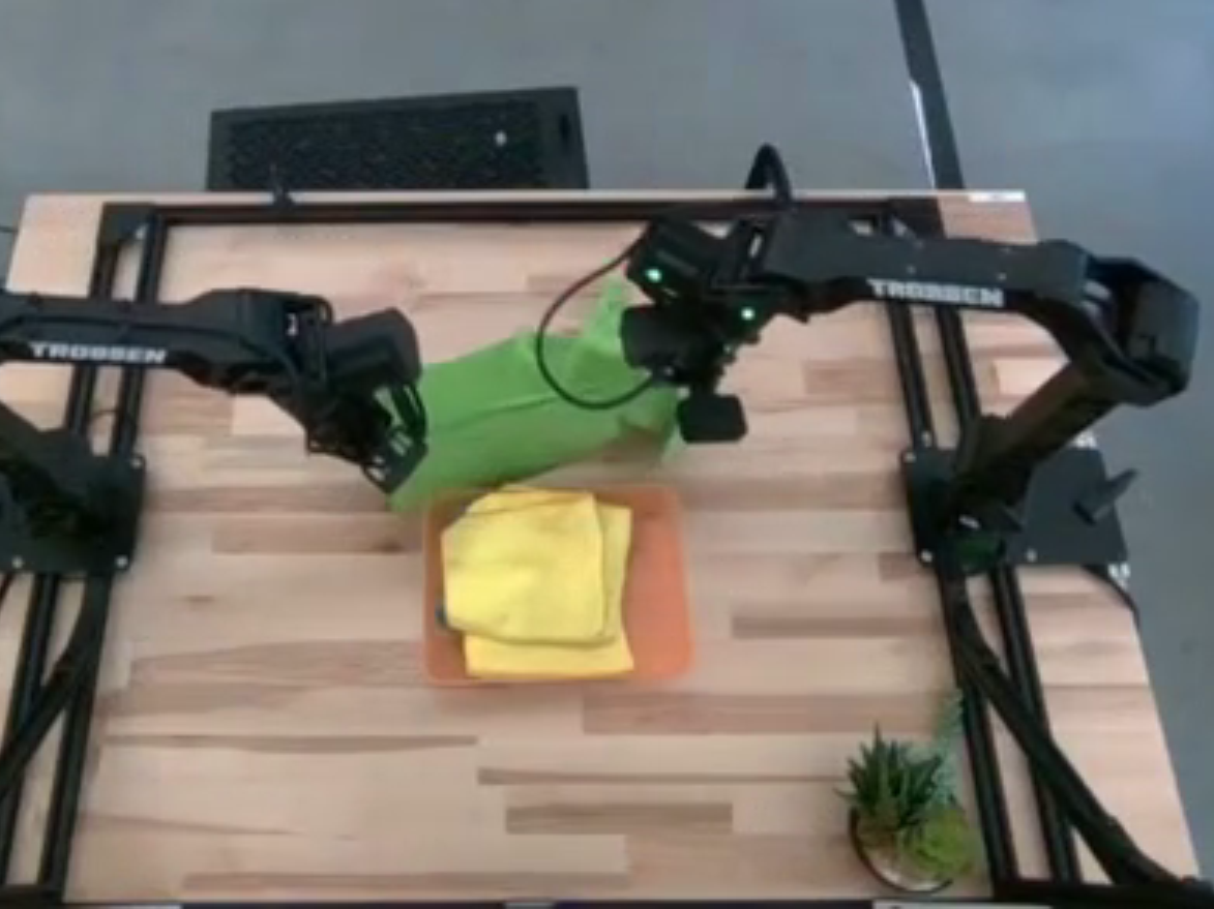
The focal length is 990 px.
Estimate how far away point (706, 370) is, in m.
0.909
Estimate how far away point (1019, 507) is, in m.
0.940
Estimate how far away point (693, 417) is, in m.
0.880
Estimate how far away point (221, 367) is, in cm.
72.4
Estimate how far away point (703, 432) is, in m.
0.876
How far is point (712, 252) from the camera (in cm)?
80.4
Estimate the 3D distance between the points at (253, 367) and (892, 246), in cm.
48.2
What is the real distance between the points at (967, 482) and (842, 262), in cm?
31.0
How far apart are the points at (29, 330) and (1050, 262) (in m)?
0.698
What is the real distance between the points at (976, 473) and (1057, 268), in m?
0.285
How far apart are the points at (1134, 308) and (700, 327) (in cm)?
32.2
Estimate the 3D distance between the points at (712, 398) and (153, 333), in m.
0.477
